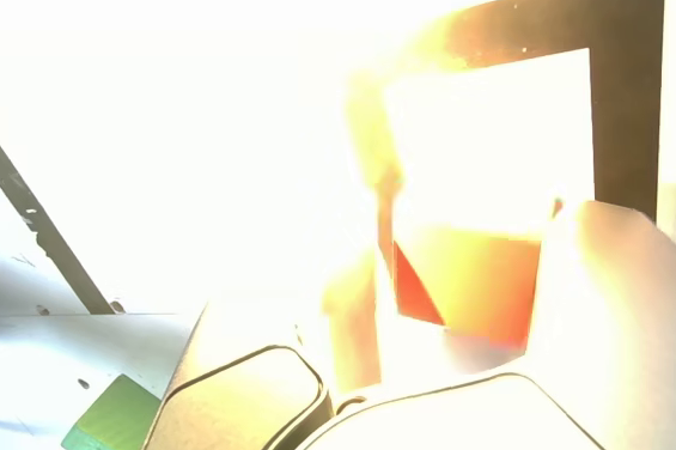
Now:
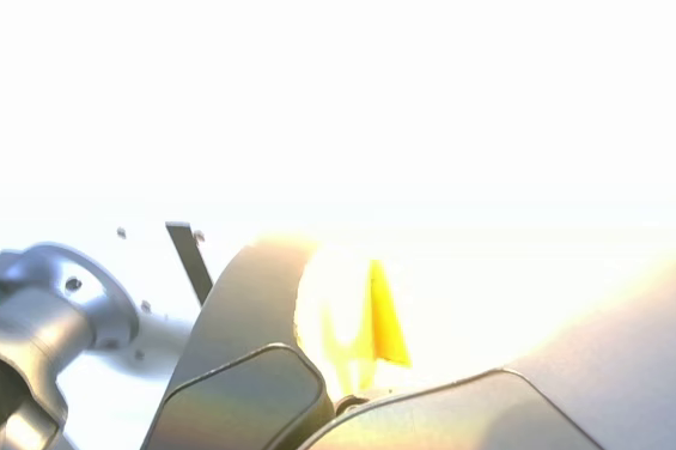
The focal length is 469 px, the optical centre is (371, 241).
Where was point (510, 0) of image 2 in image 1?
out of view
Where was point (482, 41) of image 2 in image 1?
out of view
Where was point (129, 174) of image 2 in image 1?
out of view
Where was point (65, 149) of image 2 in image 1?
out of view
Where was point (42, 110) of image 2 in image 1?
out of view
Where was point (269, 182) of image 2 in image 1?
out of view
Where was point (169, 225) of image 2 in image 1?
out of view
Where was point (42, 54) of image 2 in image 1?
out of view
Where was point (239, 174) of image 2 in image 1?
out of view
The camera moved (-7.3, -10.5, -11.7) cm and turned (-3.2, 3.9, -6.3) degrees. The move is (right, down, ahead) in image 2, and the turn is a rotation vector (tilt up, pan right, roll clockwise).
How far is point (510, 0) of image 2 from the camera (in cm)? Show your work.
Same point in image 1: out of view, so can't triangulate
Depth ≈ 17.6 cm
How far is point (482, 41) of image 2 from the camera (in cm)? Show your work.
Same point in image 1: out of view, so can't triangulate
Depth ≈ 18.7 cm
